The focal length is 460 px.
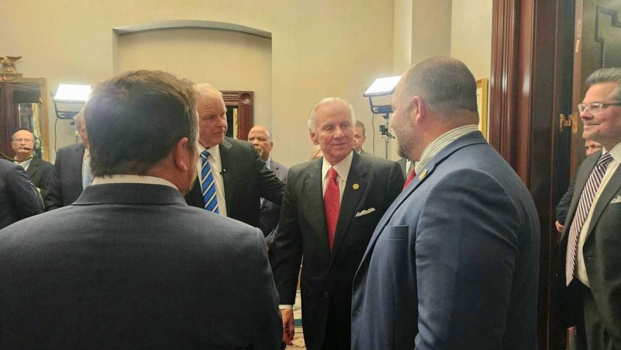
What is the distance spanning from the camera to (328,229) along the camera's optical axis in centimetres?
205

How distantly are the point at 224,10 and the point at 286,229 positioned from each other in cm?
489

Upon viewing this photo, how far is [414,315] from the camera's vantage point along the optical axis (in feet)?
3.80

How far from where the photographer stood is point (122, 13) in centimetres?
617

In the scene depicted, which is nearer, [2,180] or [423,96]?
[423,96]

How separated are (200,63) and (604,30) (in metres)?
5.18

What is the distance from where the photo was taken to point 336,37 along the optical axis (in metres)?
6.27

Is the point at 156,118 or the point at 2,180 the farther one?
the point at 2,180

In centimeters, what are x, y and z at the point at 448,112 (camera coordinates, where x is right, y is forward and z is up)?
(37, 123, 16)

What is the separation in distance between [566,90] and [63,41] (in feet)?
19.5

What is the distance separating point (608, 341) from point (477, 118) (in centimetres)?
139

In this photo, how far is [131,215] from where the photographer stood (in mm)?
873

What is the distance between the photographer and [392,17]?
20.6ft

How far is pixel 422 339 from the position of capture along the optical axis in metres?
1.04

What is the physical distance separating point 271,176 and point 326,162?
283mm

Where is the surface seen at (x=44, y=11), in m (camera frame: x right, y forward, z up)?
(-3.46, 6.04, 2.13)

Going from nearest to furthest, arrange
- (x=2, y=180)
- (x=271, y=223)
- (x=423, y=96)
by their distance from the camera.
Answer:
(x=423, y=96) < (x=2, y=180) < (x=271, y=223)

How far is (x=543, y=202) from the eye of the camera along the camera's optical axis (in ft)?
9.32

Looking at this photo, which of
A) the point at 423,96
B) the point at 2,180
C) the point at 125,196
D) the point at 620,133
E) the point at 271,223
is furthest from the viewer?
the point at 271,223

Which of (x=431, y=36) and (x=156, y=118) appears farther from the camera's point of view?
(x=431, y=36)

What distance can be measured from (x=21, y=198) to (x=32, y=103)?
401 cm

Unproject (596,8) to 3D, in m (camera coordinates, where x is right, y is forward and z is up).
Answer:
(1.65, 2.67, 0.96)

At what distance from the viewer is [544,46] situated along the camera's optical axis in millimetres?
2762
